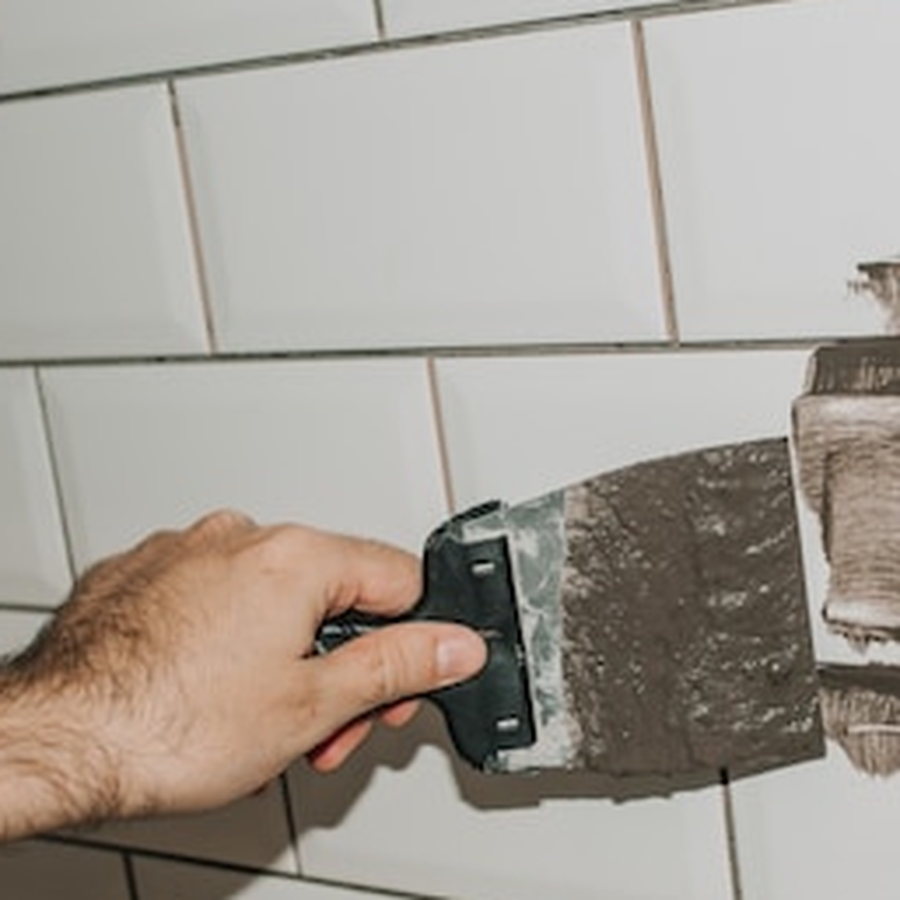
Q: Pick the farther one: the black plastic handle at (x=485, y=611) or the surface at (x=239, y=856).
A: Of the black plastic handle at (x=485, y=611) and the surface at (x=239, y=856), the more remote from the camera is the surface at (x=239, y=856).
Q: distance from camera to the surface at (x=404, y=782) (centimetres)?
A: From the look of it, the surface at (x=404, y=782) is 107.6 cm from the camera.
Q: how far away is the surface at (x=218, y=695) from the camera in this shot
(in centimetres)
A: The distance from the camera to the surface at (x=218, y=695) comes out to 94.5 cm.
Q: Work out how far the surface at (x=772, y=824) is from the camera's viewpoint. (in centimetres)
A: In this image, the depth of the surface at (x=772, y=824) is roughly 98.7 cm.
